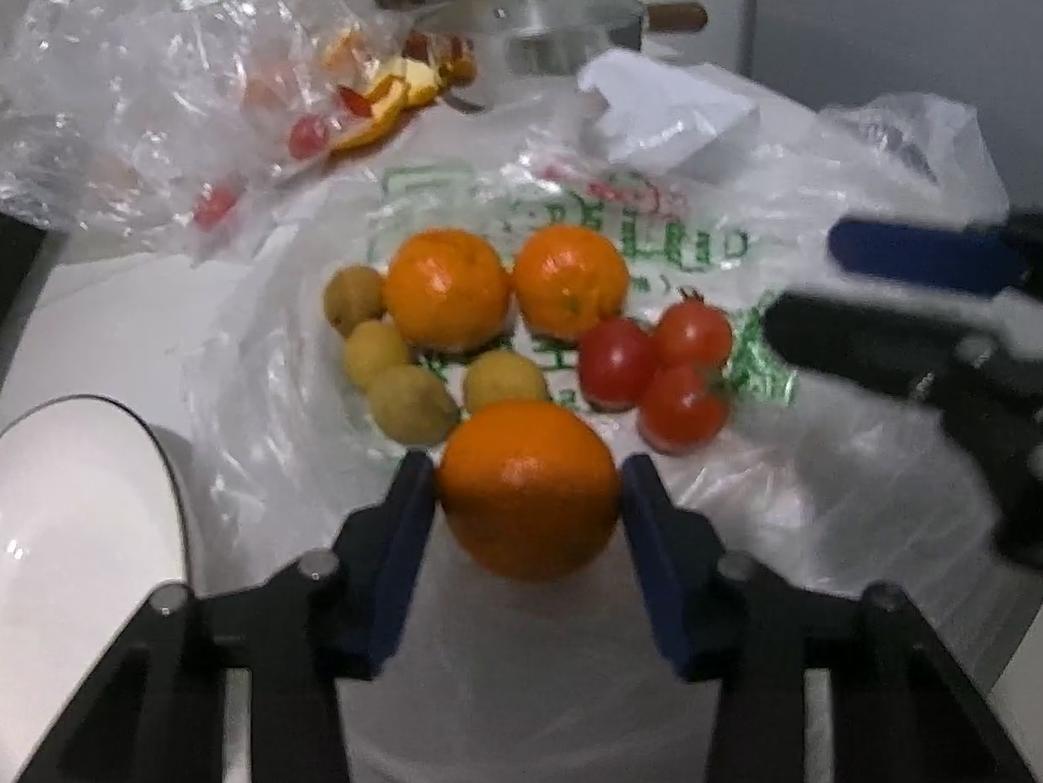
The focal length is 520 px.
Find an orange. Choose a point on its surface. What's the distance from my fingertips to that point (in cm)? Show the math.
Where the fingertips would meet: pixel (522, 473), depth ≈ 13.1 cm
Orange: pixel (529, 488), depth ≈ 10.5 cm
Ahead = object depth - fingertip depth = 10.5 - 13.1 = -2.6 cm
Right of the fingertips ≈ 0.1 cm
Down from the fingertips ≈ -0.3 cm
Straight-line distance = √(ahead² + right² + down²) = √((-2.6)² + 0.1² + (-0.3)²) = 2.6 cm
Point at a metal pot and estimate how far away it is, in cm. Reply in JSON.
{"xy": [501, 39], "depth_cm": 29.1}
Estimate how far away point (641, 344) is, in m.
0.160
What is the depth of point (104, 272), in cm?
26.8
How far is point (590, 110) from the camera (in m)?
0.186
